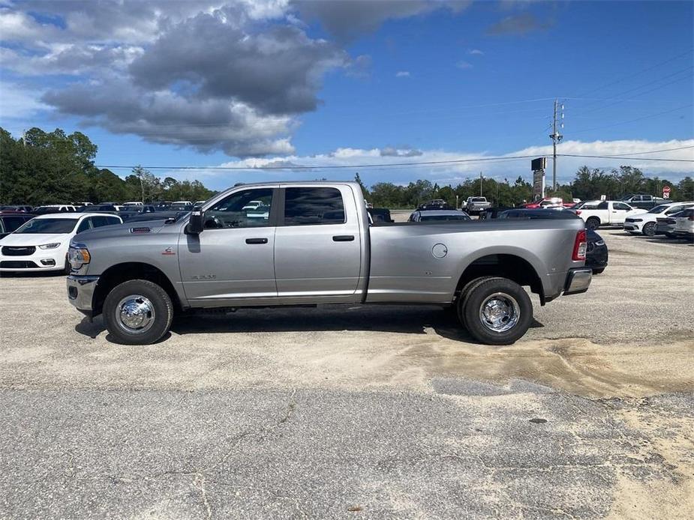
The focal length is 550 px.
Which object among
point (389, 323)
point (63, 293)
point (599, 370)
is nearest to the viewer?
point (599, 370)

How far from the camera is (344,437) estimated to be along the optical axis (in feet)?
13.5

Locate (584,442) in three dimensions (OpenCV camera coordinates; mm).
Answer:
(1735, 1337, 4008)

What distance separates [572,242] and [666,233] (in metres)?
19.6

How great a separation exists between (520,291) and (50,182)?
65901 millimetres

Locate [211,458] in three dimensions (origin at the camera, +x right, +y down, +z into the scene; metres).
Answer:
(-0.95, 1.39, 3.82)

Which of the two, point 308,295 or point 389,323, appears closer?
point 308,295

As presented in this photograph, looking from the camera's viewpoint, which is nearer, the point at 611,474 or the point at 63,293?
the point at 611,474

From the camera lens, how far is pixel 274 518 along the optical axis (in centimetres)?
311

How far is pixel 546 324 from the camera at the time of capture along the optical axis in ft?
25.5

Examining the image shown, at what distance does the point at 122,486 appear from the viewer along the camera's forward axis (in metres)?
3.45

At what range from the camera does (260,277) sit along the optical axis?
6.62m

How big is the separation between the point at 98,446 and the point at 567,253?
17.7 ft

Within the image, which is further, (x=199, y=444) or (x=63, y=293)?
(x=63, y=293)

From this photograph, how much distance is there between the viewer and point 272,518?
3.11 m

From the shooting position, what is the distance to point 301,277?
21.7ft

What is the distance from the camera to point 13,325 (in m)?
8.05

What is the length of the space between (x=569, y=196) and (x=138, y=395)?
77109mm

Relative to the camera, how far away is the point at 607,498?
3.27 meters

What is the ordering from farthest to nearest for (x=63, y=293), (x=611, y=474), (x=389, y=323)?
(x=63, y=293) → (x=389, y=323) → (x=611, y=474)

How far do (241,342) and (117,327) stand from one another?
1.50m

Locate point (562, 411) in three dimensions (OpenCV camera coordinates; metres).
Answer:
(1.80, 1.27, 4.58)

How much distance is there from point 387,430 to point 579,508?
58.6 inches
